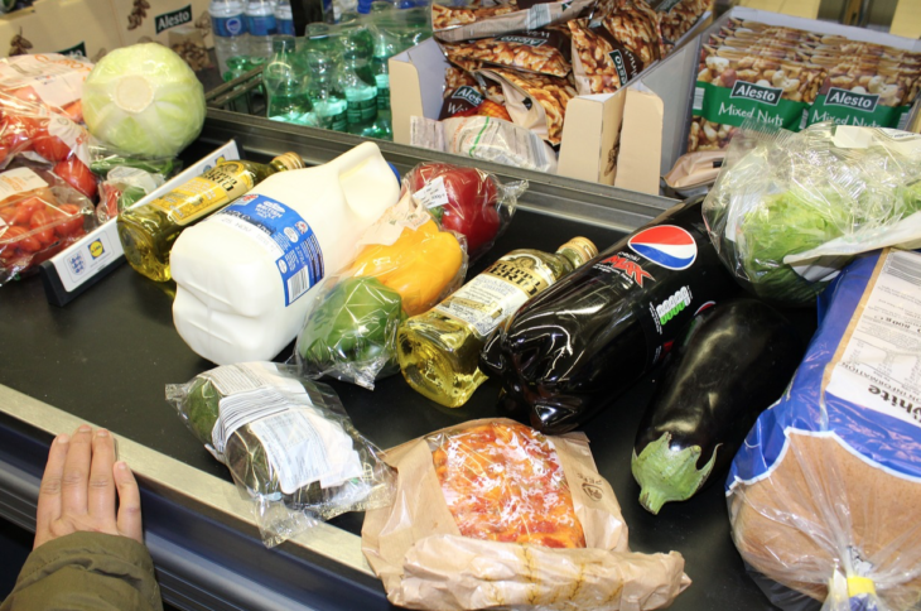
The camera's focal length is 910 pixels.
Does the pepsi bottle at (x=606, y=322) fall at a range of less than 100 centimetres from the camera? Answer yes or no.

Yes

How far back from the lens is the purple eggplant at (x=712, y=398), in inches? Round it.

Around 29 inches.

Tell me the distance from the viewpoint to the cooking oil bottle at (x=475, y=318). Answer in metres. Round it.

0.82 metres or so.

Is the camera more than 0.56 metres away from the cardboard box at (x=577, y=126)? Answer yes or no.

Yes

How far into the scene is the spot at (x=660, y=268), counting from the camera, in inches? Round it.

It's about 32 inches away.

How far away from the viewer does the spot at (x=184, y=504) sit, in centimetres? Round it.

Estimated at 76 centimetres.

